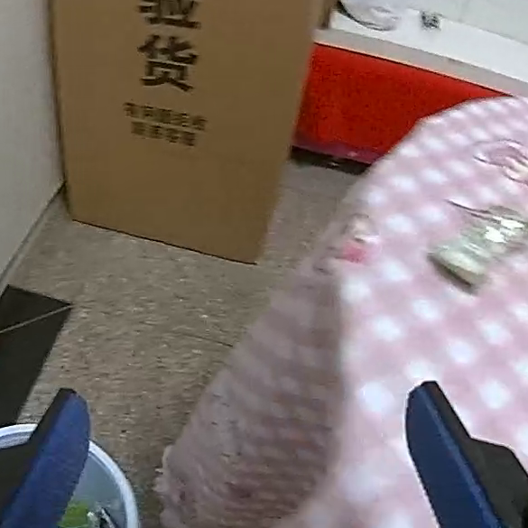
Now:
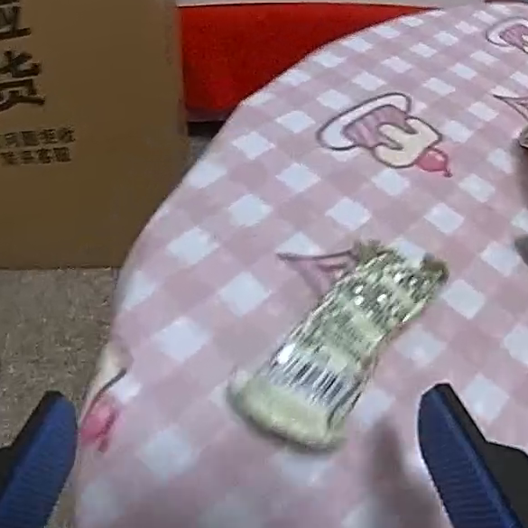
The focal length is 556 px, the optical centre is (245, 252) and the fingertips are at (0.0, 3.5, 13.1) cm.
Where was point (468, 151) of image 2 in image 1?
out of view
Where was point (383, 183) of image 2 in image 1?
[505, 185]
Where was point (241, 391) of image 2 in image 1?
[435, 251]
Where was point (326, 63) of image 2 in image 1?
[475, 111]
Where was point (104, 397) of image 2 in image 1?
[354, 237]
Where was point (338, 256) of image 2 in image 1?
[481, 210]
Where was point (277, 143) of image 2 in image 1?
[448, 147]
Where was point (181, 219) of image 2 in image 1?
[399, 171]
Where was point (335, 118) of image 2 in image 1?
[479, 143]
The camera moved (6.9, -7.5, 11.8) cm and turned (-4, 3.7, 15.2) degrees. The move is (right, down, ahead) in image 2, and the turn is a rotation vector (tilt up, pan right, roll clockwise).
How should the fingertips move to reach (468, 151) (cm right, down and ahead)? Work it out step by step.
Match in image 1: out of view, so can't triangulate
Estimated depth ≈ 20.8 cm
Right of the camera ≈ 9.0 cm
Down from the camera ≈ -4.1 cm
Offset = (right, down, depth) - fingertips = (9.0, -4.1, 20.8) - (0.0, 3.5, 13.1) = (9.0, -7.6, 7.7) cm
Would closing now pinch that exact spot? no
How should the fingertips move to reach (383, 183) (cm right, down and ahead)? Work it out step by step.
Match in image 1: (505, 185)
Lens distortion: too large to triangulate
Estimated depth ≈ 19.5 cm
Right of the camera ≈ 5.0 cm
Down from the camera ≈ -2.5 cm
Offset = (right, down, depth) - fingertips = (5.0, -2.5, 19.5) - (0.0, 3.5, 13.1) = (5.0, -6.0, 6.4) cm
Would closing now pinch that exact spot? no
